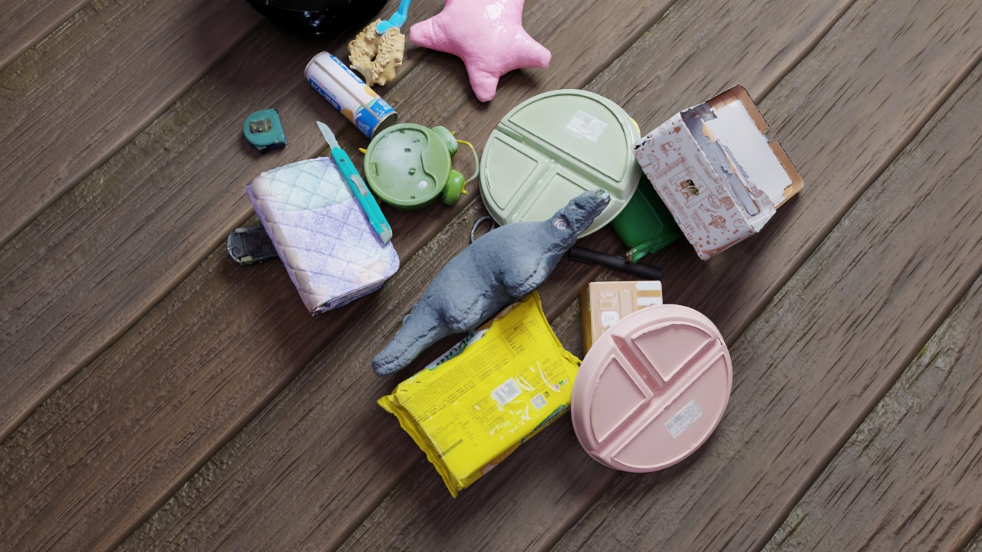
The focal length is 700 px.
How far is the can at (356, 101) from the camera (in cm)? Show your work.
Edge pixels: (311, 59), (386, 128)
Actual size: about 14.2 cm
Apparent size = sqrt((386 - 311)^2 + (128 - 59)^2) = 102 px
Distance from the camera = focal length * actual size / apparent size = 700 * 14.2 / 102 = 97.5 cm
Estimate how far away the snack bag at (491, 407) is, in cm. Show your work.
Edge pixels: (415, 443), (558, 337)
Actual size: about 22.4 cm
Apparent size = sqrt((558 - 415)^2 + (443 - 337)^2) = 178 px
Distance from the camera = focal length * actual size / apparent size = 700 * 22.4 / 178 = 88.1 cm
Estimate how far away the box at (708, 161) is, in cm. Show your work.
Edge pixels: (682, 110), (759, 231)
Actual size: about 19.2 cm
Apparent size = sqrt((759 - 682)^2 + (231 - 110)^2) = 143 px
Distance from the camera = focal length * actual size / apparent size = 700 * 19.2 / 143 = 94.0 cm
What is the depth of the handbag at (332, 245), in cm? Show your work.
Edge pixels: (288, 164), (359, 297)
Actual size: about 19.7 cm
Apparent size = sqrt((359 - 288)^2 + (297 - 164)^2) = 151 px
Distance from the camera = focal length * actual size / apparent size = 700 * 19.7 / 151 = 91.3 cm
